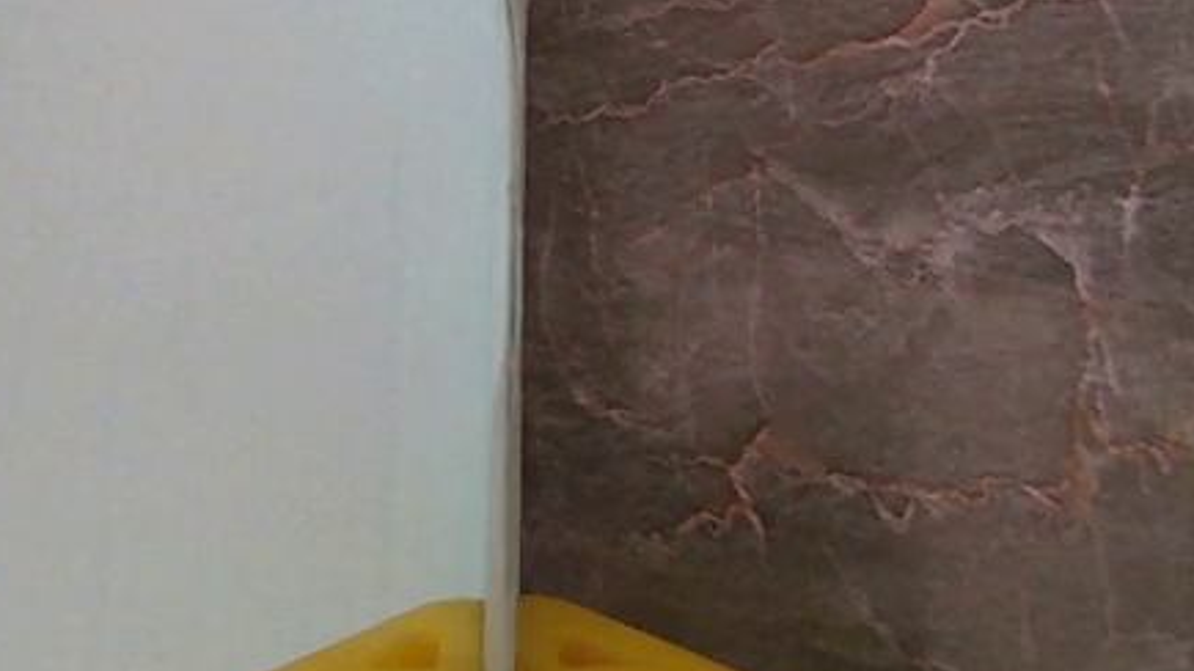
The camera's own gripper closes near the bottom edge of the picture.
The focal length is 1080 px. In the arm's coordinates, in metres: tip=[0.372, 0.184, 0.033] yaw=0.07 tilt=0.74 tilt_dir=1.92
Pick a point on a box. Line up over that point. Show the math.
Box: at (138, 259)
Going straight down, the gripper lands at: (543, 634)
Offset right in the picture: about -0.047 m
Offset up in the picture: about 0.040 m
Picture right, in the arm's axes = (cos(yaw), sin(yaw)) = (cos(0.07), sin(0.07)) = (0.998, 0.070)
Picture up, in the arm's axes = (-sin(yaw), cos(yaw)) = (-0.070, 0.998)
Move = offset right * picture right + offset up * picture up = -0.047 * (0.998, 0.070) + 0.040 * (-0.070, 0.998) = (-0.050, 0.037) m
New position = tip + move = (0.372, 0.184) + (-0.050, 0.037) = (0.322, 0.221) m
Length of the move = sqrt((-0.050)^2 + 0.037^2) = 0.062 m
Lined up to begin with (within 0.02 m)? 0.062 >= 0.02, so no
